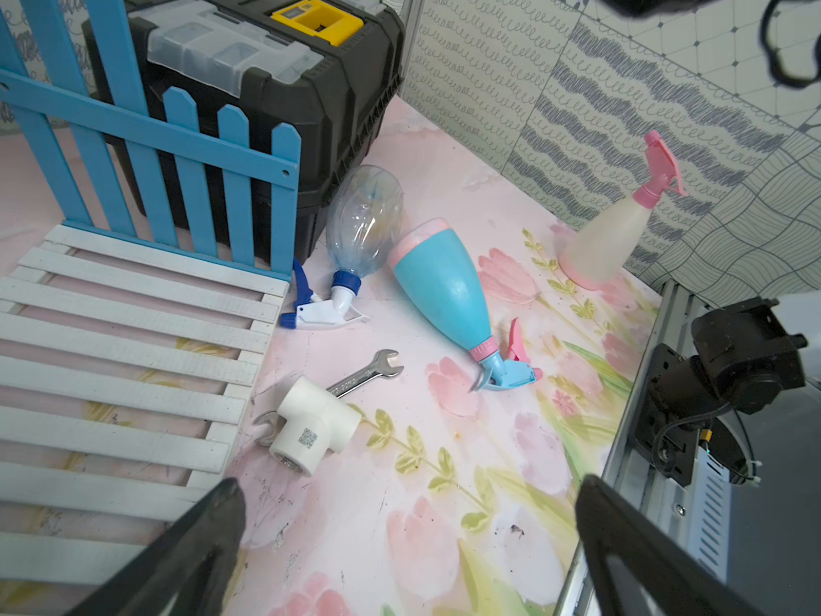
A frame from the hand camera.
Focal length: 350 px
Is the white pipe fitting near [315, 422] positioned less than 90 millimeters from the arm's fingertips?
no

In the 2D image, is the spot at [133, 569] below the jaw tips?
yes

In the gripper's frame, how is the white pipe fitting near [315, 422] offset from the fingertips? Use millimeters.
left by 74 millimeters; down by 112 millimeters; forward by 137 millimeters

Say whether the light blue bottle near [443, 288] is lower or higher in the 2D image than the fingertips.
higher

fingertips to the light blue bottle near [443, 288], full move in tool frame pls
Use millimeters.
right by 35 millimeters; down by 67 millimeters; forward by 269 millimeters

